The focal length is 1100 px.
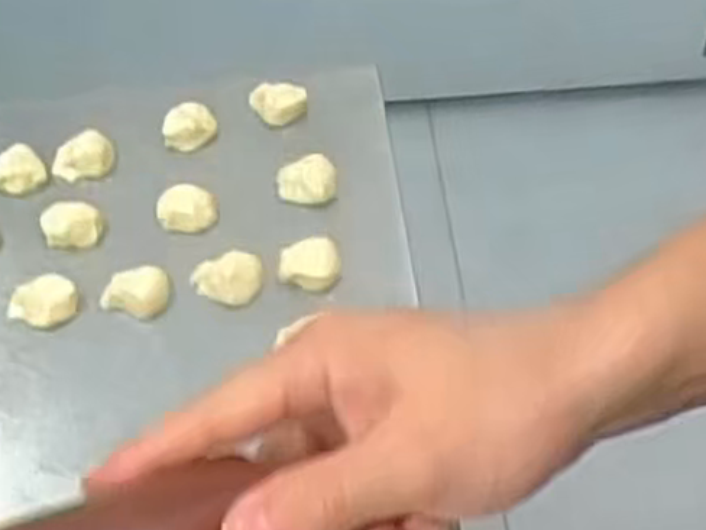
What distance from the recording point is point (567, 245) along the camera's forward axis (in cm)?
166.7

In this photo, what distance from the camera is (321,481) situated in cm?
32.1

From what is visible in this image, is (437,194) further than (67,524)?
Yes

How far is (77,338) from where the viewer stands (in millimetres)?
498

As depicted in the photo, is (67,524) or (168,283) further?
(168,283)

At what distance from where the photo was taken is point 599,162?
1.72m

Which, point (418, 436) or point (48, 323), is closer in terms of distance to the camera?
point (418, 436)

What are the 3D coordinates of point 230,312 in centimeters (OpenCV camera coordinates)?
(-5.5, 2.1, 50.0)

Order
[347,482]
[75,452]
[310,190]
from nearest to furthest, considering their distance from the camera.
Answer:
1. [347,482]
2. [75,452]
3. [310,190]

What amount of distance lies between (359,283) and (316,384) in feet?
0.87

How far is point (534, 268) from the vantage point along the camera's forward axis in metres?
1.68

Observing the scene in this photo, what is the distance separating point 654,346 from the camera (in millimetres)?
348

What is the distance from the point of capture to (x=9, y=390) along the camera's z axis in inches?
18.91

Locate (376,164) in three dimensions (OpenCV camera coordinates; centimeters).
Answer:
(1.2, -5.2, 56.3)

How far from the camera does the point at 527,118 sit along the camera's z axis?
5.870 feet

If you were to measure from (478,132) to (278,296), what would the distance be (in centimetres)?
127.4

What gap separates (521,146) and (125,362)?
1311 mm

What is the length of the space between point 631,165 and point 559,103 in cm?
17.6

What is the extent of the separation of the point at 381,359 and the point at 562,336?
5.7cm

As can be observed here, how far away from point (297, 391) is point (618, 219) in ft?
4.61

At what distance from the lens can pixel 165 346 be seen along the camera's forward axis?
49.4cm

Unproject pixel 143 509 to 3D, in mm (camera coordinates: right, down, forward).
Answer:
(-61, 71, 327)

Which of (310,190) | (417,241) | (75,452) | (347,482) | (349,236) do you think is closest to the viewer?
(347,482)
